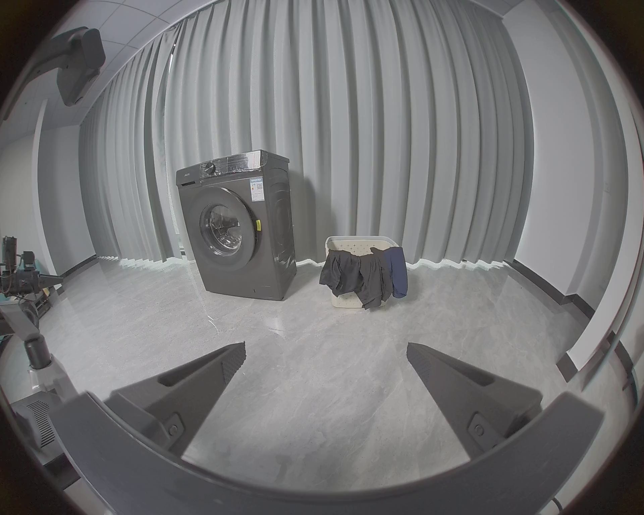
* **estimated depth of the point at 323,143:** 1.13 m
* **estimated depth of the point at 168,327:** 0.80 m
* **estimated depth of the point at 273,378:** 0.60 m
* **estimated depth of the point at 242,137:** 1.12 m
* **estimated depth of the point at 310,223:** 1.38 m
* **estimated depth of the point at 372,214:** 1.26 m
